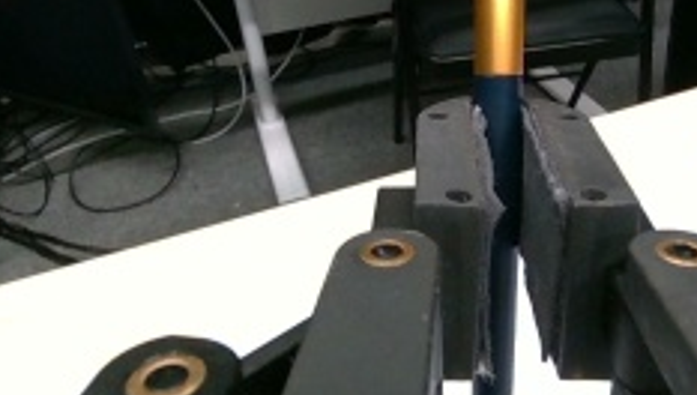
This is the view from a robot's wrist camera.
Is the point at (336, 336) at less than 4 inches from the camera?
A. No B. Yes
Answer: B
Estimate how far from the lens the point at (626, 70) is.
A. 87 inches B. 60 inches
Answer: B
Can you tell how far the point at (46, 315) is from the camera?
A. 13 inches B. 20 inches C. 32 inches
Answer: A
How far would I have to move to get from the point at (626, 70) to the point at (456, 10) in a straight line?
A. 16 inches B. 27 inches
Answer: B
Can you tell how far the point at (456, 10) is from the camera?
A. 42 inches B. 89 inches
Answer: A
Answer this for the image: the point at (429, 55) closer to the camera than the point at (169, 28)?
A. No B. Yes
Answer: B
